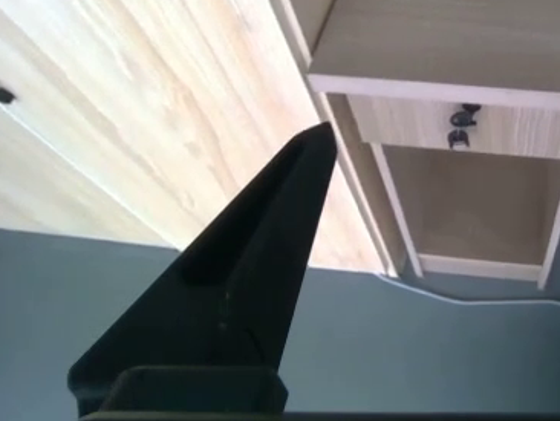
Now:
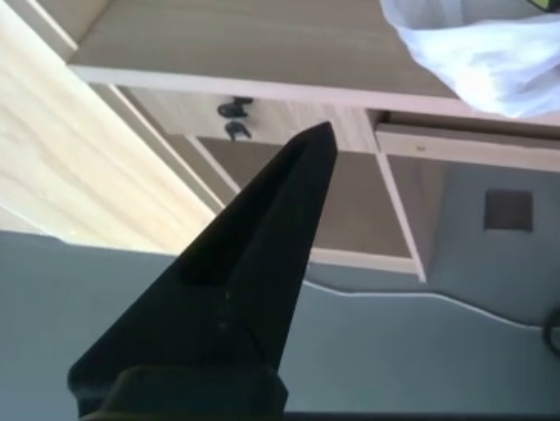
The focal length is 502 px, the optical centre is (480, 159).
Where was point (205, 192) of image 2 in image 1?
[362, 203]
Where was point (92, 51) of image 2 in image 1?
[324, 60]
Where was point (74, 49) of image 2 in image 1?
[307, 59]
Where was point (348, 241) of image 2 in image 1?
[472, 249]
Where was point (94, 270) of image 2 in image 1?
hidden
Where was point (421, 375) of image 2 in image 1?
[549, 384]
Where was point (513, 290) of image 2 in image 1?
out of view
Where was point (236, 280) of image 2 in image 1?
on the gripper
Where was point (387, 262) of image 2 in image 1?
[511, 270]
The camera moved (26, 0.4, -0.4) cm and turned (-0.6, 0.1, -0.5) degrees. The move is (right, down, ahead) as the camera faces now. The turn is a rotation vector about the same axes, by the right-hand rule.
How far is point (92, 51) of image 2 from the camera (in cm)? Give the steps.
Same point in image 1: (324, 60)
Lens distortion: too large to triangulate
Depth by eye ≈ 53.8 cm
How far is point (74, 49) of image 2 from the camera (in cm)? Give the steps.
Same point in image 1: (307, 59)
Lens distortion: too large to triangulate
Depth by eye ≈ 54.6 cm
